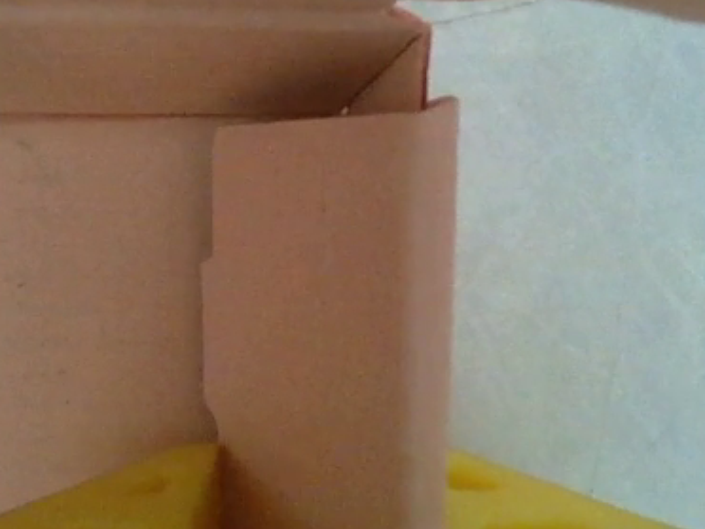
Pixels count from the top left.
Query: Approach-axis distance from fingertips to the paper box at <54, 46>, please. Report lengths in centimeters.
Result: 0.8
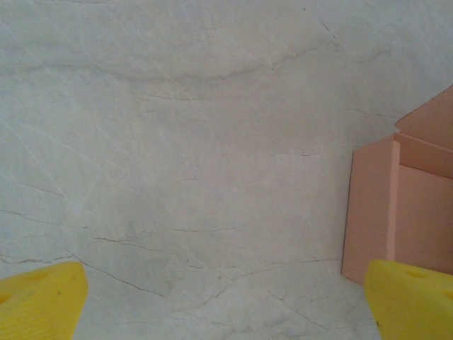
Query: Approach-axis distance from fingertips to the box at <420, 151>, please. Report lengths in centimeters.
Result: 12.7
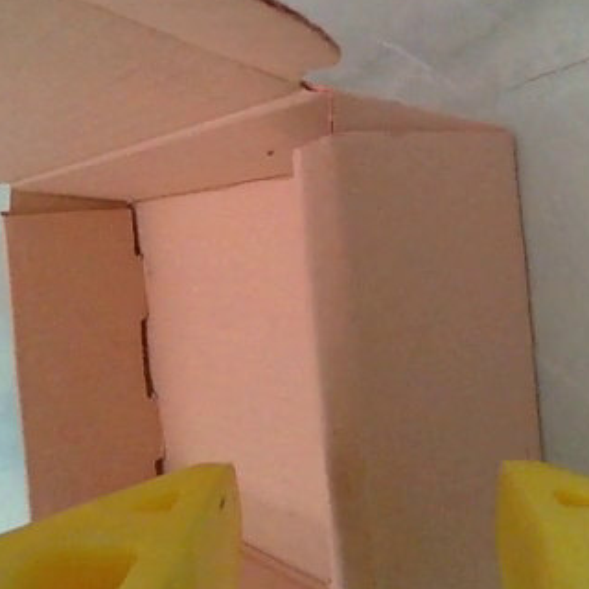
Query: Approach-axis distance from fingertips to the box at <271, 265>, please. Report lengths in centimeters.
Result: 8.5
